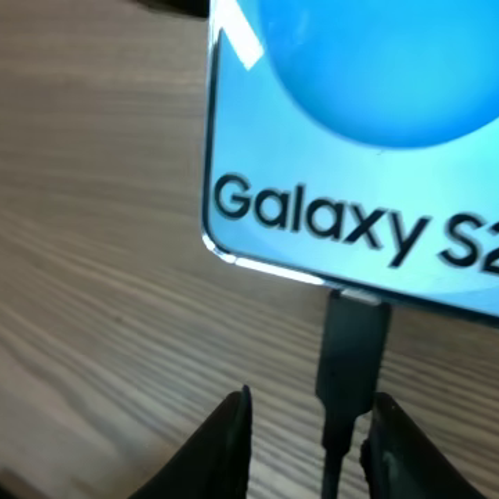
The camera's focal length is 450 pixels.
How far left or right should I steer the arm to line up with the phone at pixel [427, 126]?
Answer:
Right by 0.7 inches
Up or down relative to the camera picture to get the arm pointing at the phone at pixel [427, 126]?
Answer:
Up
